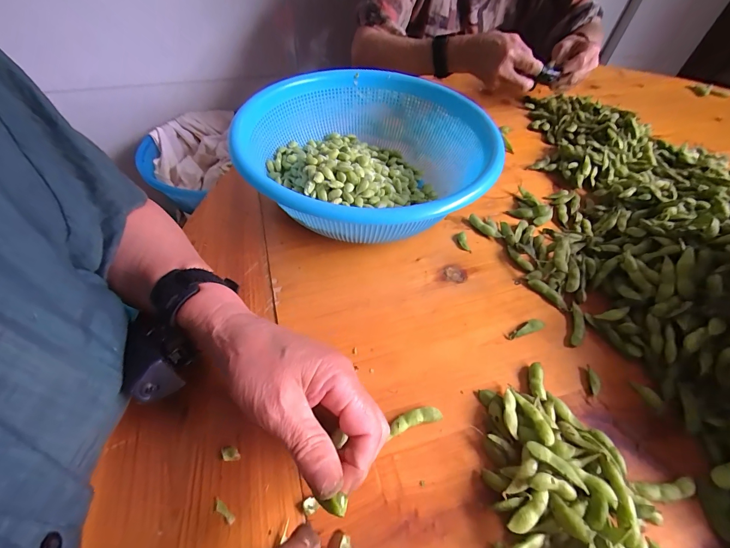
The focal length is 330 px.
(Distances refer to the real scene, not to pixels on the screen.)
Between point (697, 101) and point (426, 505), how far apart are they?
0.950 meters

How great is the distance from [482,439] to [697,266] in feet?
0.854

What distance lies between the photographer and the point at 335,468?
0.182 m

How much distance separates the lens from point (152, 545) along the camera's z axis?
0.214 meters

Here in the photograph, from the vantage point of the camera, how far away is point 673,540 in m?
0.229

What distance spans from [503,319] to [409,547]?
0.207 meters

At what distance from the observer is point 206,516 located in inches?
8.74

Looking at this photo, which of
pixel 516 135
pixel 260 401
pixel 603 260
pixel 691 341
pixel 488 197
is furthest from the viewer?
pixel 516 135

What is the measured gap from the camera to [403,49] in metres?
0.627

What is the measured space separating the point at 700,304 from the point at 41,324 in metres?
0.492

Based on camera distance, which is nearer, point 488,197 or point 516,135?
point 488,197

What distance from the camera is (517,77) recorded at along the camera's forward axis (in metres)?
0.546

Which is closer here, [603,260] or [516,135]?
[603,260]

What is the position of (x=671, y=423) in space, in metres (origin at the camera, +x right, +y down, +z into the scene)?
(0.252, 0.123, 0.274)

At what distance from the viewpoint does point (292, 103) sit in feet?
1.343

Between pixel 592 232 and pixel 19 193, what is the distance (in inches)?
20.24

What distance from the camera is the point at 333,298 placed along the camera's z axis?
0.334m

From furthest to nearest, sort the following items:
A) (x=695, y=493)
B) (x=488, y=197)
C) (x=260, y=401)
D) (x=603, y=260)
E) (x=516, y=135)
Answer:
(x=516, y=135), (x=488, y=197), (x=603, y=260), (x=695, y=493), (x=260, y=401)

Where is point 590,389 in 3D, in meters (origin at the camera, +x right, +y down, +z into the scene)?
(0.197, 0.101, 0.291)

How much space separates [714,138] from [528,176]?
1.463 ft

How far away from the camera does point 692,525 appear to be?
235 mm

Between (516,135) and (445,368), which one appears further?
(516,135)

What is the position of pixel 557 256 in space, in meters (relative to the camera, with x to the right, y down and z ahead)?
(0.209, -0.019, 0.361)
